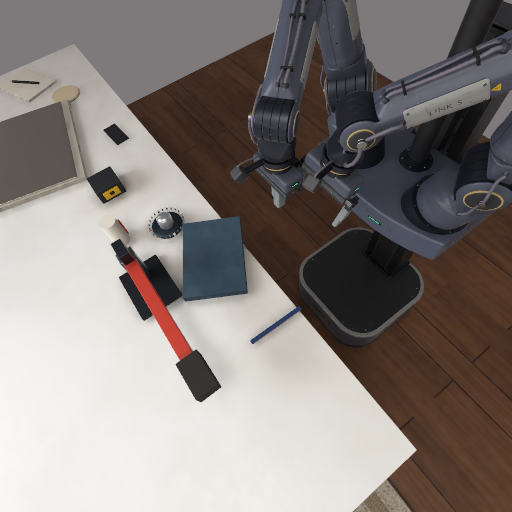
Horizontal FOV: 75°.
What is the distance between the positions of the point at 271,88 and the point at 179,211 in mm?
727

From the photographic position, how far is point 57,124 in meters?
1.49

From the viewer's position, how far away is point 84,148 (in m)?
1.44

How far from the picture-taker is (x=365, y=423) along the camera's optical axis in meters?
0.85

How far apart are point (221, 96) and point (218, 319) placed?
2259mm

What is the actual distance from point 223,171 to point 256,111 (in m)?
1.80

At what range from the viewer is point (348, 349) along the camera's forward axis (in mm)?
1657

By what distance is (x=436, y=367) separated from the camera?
1.58 m

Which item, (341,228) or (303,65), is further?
(341,228)

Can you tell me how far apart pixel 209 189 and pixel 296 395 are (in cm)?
163.2

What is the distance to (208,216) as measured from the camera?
3.961ft

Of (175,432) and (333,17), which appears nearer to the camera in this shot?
(333,17)

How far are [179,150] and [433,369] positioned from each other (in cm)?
210.4

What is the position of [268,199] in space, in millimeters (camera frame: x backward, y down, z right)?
(-2155, -365, 81)

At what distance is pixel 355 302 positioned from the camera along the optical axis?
1510 mm

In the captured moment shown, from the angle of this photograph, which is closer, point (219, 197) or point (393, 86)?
point (393, 86)

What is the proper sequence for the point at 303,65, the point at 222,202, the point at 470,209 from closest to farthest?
the point at 303,65, the point at 470,209, the point at 222,202

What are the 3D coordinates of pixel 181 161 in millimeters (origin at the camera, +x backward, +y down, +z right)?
(-2390, -676, -533)

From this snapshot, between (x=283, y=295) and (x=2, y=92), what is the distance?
5.931ft

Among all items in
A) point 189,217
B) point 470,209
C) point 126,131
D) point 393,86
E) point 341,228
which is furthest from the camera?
point 341,228

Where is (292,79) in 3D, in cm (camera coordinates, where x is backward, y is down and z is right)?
(-54.8, -28.9, 6.0)

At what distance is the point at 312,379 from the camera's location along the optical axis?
908 mm

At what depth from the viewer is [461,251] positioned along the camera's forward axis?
1859 mm
